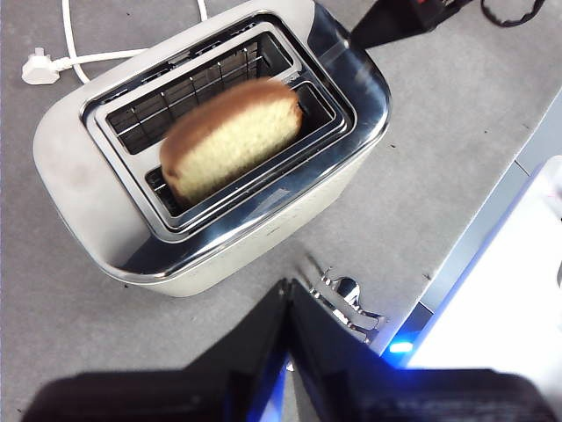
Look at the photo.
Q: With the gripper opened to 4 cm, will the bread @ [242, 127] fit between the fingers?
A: nope
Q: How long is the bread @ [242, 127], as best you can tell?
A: 10.5 cm
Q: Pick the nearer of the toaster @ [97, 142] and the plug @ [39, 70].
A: the toaster
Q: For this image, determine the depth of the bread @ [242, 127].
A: 26.3 cm
